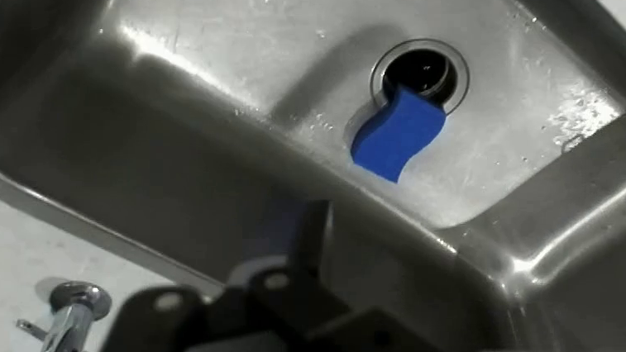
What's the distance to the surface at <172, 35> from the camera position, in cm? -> 54.7cm from the camera.
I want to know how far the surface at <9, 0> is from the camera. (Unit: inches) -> It's roughly 15.0in from the lens.
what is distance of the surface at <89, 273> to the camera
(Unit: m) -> It's 0.520m away.
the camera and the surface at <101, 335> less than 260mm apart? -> No
